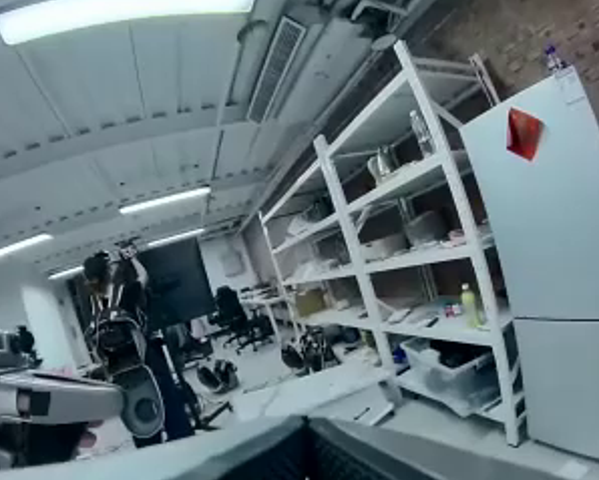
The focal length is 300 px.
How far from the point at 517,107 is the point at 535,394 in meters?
1.206

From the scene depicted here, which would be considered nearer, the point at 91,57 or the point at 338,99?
the point at 91,57

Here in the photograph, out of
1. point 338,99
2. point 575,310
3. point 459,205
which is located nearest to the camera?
point 575,310

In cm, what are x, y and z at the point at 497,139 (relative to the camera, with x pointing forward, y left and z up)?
(104.4, -76.4, 40.5)

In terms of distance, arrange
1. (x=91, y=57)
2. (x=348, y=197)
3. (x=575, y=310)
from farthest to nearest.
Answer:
(x=348, y=197)
(x=91, y=57)
(x=575, y=310)

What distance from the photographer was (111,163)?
3304 mm

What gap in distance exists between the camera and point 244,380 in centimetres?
356.0

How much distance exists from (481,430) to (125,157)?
164.90 inches

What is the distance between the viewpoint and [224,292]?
564.1cm

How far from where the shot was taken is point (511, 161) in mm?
1014

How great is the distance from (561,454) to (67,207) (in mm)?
5644

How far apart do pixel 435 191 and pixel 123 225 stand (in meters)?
5.197

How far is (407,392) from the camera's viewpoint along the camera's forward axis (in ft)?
6.780

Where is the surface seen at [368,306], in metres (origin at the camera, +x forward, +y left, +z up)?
(2.115, -0.501, -0.473)

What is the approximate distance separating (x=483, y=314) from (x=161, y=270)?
2454 mm

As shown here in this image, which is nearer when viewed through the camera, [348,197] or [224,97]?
[224,97]

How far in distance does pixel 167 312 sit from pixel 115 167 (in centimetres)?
213.8

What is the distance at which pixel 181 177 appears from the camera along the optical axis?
175.96 inches

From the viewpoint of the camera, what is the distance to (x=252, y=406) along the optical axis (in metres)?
1.742

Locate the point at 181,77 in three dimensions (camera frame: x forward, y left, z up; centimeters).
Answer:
(235.0, 98.2, 138.4)

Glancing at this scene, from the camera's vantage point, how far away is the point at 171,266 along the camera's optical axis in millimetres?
2559

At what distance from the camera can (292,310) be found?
346.8cm

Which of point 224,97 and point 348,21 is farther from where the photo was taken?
point 224,97
